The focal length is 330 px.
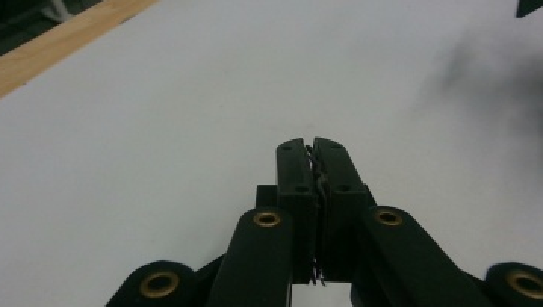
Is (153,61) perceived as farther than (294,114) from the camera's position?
Yes

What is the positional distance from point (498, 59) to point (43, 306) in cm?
40.3

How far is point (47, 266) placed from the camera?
191mm

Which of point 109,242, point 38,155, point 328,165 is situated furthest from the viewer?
point 38,155

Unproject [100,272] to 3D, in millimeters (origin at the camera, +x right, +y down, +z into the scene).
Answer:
(-98, 68, 188)

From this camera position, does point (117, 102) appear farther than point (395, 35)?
No

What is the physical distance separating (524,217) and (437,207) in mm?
54

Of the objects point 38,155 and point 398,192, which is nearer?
point 398,192

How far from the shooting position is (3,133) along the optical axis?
25.8 cm

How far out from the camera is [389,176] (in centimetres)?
22.7

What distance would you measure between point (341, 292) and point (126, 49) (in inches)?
11.69

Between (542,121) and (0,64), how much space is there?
512mm

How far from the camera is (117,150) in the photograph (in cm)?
24.6

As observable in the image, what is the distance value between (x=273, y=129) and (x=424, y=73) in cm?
15.4

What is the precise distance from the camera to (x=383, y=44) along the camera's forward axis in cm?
32.7

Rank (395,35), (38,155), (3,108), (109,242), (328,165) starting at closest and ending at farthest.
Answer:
(328,165) → (109,242) → (38,155) → (3,108) → (395,35)

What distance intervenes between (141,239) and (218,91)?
14.1 cm

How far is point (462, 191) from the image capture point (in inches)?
8.58

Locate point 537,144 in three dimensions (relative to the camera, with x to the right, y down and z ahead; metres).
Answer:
(0.201, -0.007, 0.242)

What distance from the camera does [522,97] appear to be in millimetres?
275

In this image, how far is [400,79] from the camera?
292 mm

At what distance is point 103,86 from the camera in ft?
0.96

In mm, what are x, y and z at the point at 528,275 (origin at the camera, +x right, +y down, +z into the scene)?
(45, 21, 56)
